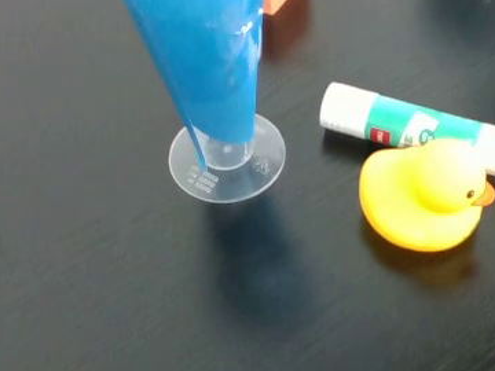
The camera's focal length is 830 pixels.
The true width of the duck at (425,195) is 53mm.
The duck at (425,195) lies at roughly 325mm from the camera.
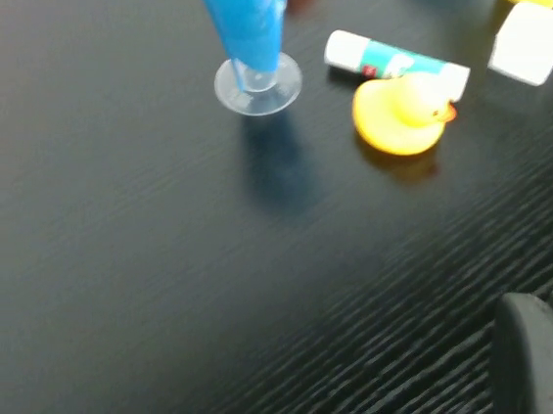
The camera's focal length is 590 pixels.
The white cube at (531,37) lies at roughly 346mm from the camera.
